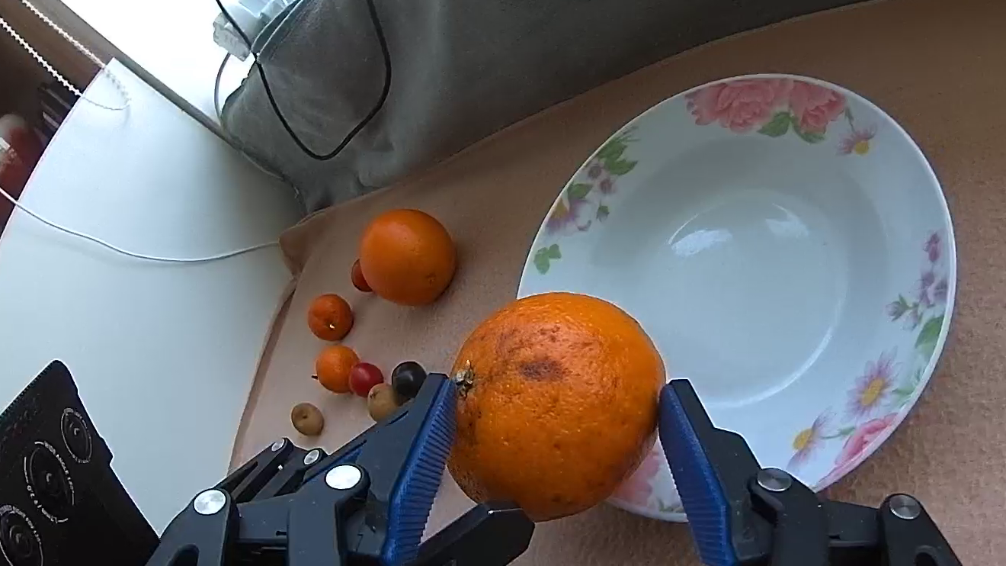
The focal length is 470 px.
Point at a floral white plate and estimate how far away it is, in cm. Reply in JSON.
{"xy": [767, 222], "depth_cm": 17.7}
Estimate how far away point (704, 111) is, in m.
0.201
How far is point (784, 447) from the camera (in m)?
0.120
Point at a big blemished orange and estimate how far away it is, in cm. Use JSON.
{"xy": [559, 380], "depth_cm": 10.6}
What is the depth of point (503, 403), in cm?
10.6
